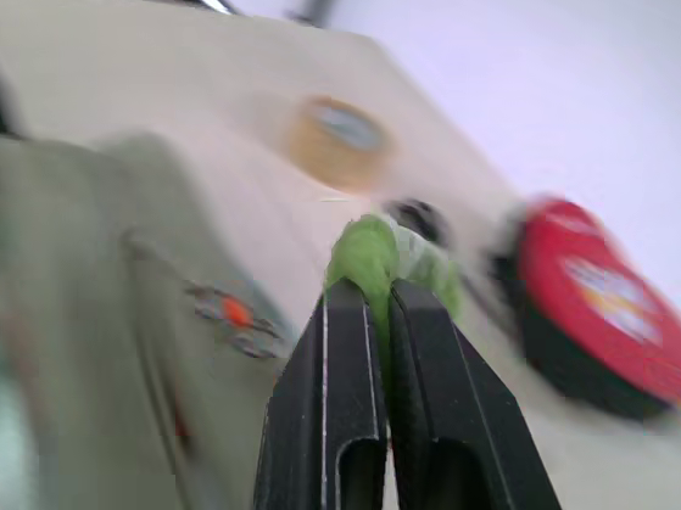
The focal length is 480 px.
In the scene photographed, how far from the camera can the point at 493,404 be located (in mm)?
64

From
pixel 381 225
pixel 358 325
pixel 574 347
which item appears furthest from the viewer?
pixel 574 347

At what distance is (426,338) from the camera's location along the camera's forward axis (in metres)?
0.07

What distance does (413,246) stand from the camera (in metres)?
0.11

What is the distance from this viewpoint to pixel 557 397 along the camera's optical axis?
16.59 inches

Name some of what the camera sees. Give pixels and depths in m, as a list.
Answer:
- keychain (383, 255): 0.095 m

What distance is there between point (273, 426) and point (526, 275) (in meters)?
0.39

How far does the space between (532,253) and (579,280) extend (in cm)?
4.7

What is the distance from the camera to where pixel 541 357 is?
40.4cm

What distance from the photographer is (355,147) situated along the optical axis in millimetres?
495

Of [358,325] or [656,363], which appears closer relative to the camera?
[358,325]

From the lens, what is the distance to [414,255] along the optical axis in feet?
0.36

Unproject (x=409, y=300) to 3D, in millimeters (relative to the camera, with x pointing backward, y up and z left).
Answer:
(-80, -7, -11)

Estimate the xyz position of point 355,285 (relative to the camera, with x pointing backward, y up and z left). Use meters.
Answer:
(-0.088, -0.006, -0.003)

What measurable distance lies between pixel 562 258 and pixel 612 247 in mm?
89

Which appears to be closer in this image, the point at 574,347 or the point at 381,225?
the point at 381,225

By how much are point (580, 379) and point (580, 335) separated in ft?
0.13

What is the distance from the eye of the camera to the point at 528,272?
0.42m
